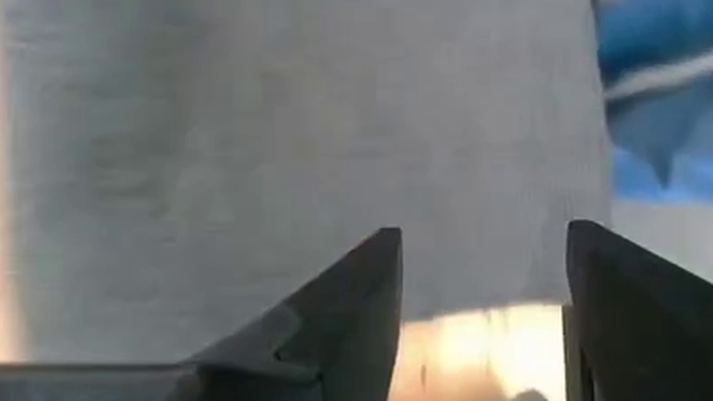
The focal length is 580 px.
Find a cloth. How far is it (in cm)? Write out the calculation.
Position in the image: (293, 16)
Endpoints: (3, 93), (596, 74)
Span in pixels = sqrt((596 - 3)^2 + (93 - 74)^2) = 593 px
Actual span: about 19.2 cm
Depth = focal length * actual span / span in pixels = 580 * 19.2 / 593 = 18.8 cm
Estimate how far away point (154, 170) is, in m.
0.155
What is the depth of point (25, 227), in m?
0.141
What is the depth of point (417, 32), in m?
0.193
